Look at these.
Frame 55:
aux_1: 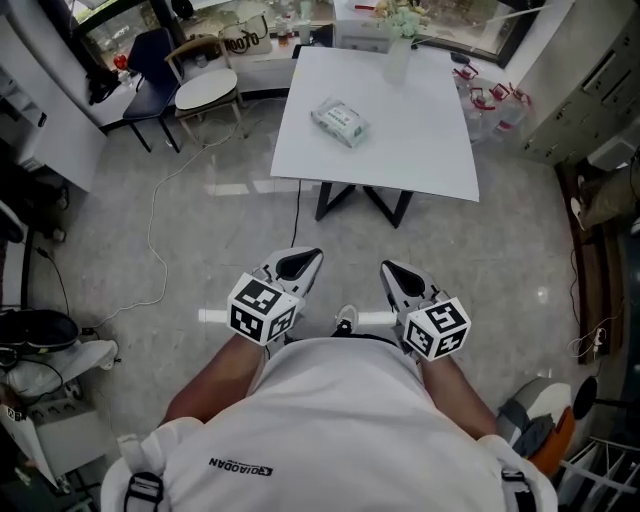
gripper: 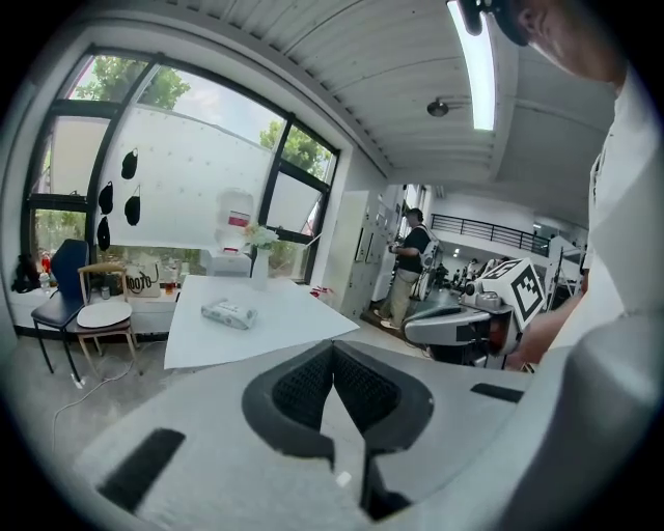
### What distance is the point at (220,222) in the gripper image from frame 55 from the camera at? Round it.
It's 1.0 m away.

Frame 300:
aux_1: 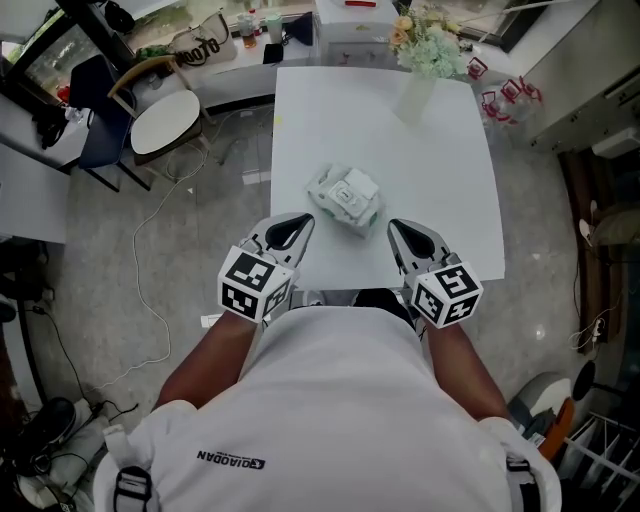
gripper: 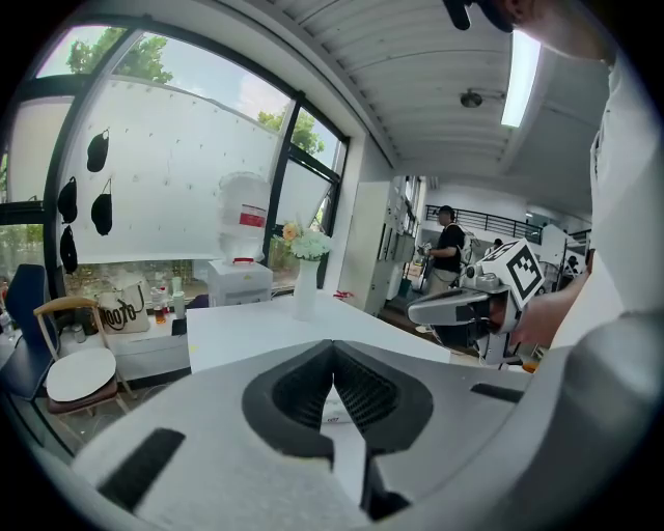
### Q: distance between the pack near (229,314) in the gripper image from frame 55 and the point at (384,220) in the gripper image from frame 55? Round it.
Somewhere around 2.3 m.

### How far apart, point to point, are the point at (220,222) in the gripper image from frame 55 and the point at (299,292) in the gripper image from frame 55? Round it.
About 0.8 m apart.

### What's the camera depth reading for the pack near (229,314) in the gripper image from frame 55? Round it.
The depth is 0.5 m.

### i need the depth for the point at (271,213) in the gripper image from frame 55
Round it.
1.8 m from the camera.

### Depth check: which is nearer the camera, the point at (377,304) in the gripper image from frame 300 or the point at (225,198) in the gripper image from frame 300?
The point at (225,198) in the gripper image from frame 300, by the look of it.

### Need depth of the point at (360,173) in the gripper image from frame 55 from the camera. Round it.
Looks like 2.3 m.

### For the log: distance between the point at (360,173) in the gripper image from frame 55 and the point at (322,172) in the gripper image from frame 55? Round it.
approx 0.6 m

